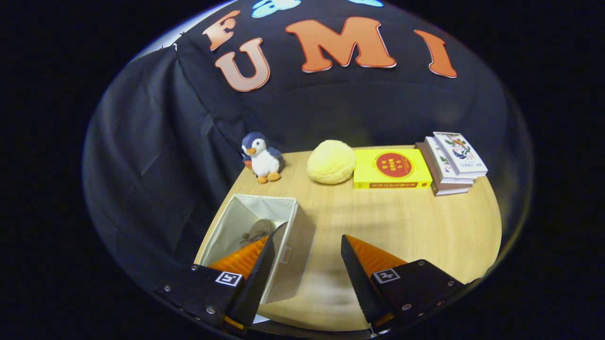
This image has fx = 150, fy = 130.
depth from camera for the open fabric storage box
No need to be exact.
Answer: 30 cm
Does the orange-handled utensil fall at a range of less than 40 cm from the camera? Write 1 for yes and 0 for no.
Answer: no orange-handled utensil in view
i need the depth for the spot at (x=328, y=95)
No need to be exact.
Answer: 57 cm
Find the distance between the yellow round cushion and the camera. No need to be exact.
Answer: 48 cm
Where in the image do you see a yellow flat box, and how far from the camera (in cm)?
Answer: (x=392, y=169), 48 cm
